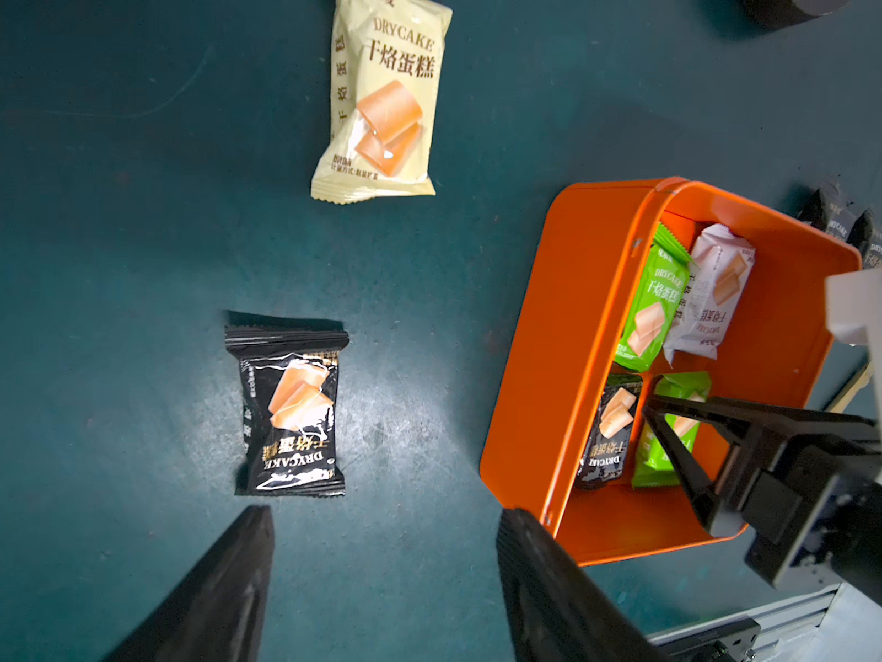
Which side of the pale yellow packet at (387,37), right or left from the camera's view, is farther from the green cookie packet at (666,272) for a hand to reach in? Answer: left
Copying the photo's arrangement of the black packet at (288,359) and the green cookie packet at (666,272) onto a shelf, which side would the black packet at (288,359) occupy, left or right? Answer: left
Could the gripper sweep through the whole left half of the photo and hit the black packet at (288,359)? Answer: yes
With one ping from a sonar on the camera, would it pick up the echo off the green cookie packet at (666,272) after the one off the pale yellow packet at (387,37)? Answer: yes
